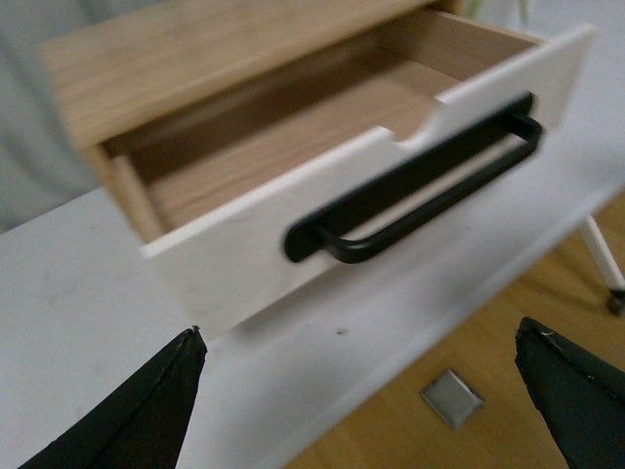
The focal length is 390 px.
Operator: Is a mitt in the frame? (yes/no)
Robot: no
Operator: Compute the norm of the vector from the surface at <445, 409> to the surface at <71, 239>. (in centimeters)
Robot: 101.0 cm
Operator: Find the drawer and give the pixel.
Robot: <293, 230>
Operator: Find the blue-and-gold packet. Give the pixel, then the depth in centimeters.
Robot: no blue-and-gold packet in this image
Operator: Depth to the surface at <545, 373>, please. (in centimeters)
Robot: 8.9 cm
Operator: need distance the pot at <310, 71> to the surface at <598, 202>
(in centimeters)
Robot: not in frame
